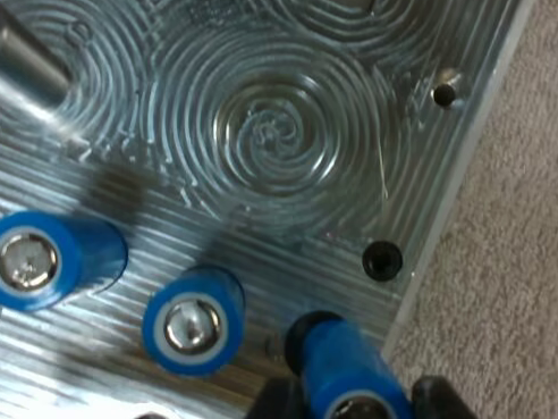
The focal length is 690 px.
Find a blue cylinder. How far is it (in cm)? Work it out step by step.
Position in the image: (36, 258)
Edges: (35, 211), (63, 298)
Apparent size = √((63 - 35)² + (298 - 211)²) = 91 px
Physical size ≈ 1.6 cm
Distance = focal length × physical size / apparent size = 690 × 1.6 / 91 = 12.1 cm
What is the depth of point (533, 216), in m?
0.24
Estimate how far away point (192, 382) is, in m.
0.17
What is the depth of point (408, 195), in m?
0.18
